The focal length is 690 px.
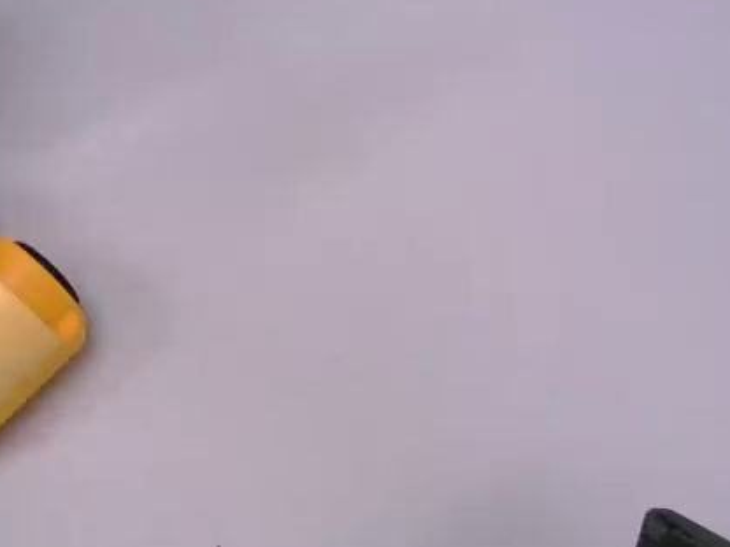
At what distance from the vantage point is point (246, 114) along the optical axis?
0.254m

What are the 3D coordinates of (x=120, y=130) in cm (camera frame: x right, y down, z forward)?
(-8.9, -5.2, 24.5)

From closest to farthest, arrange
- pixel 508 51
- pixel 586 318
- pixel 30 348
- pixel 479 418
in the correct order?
pixel 30 348
pixel 479 418
pixel 586 318
pixel 508 51

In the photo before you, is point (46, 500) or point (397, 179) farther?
point (397, 179)

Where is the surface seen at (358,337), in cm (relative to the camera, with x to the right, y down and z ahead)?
(-0.2, 2.0, 21.5)

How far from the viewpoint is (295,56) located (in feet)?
0.889

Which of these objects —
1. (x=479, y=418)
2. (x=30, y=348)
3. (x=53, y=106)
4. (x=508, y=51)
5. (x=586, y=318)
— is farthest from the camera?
(x=508, y=51)

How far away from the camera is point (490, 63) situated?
279mm

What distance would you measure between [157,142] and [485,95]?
0.124 meters

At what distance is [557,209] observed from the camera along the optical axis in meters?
0.247

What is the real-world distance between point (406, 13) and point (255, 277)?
137 millimetres

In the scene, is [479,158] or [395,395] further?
[479,158]

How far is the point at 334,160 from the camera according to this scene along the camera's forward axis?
24.8 centimetres

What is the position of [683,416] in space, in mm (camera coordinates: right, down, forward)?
(95, 43, 214)

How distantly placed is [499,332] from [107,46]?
0.605ft

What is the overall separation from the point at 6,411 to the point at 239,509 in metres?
0.069

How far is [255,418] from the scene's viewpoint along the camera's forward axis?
0.199 m

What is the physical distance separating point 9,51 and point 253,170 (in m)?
0.113

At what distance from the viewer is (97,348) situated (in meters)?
0.204

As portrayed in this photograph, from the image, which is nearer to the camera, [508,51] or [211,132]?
[211,132]

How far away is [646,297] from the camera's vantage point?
0.233m

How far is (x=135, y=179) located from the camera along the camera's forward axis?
0.235 meters

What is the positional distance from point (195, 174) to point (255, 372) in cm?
7.8
